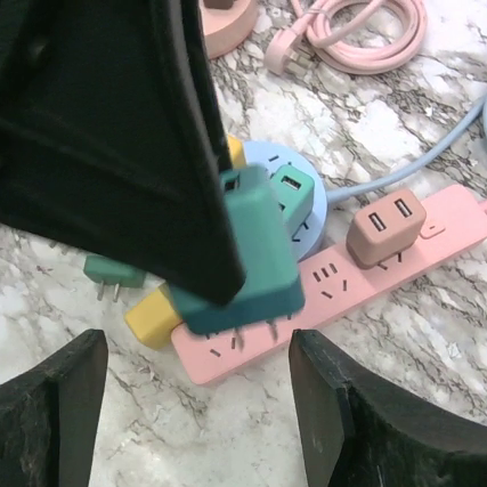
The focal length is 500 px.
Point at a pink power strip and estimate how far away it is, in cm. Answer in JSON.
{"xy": [341, 285], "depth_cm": 33.2}
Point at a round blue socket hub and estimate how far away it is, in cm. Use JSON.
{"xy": [257, 148], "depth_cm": 37.3}
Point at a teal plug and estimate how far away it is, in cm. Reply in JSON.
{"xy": [267, 299], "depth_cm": 15.5}
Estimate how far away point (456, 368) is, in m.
0.332
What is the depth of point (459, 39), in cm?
41.3
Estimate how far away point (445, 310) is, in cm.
34.5
